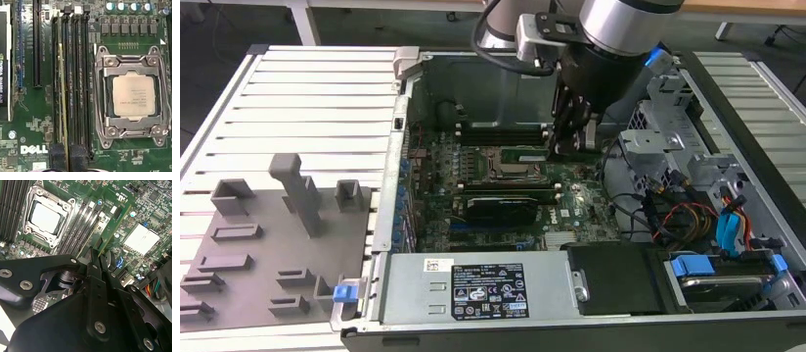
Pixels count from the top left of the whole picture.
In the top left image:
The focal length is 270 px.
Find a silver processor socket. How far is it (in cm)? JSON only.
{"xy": [132, 94], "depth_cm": 26.8}
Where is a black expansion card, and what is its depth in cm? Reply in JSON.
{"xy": [3, 63], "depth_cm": 20.0}
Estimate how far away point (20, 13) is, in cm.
27.6
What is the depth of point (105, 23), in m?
0.282
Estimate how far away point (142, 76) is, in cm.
27.2
